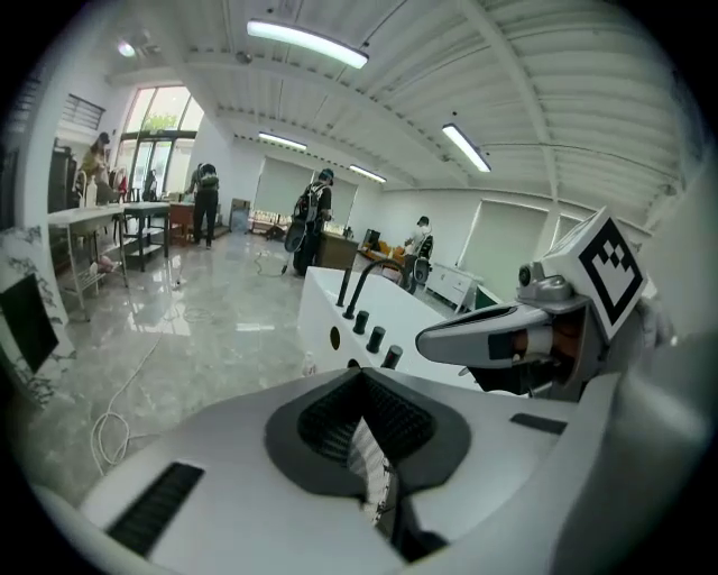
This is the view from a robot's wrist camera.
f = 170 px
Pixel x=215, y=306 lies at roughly 1.29 metres from the camera.
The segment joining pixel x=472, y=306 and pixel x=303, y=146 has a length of 5.28 metres.
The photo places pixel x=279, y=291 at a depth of 1.90 metres.
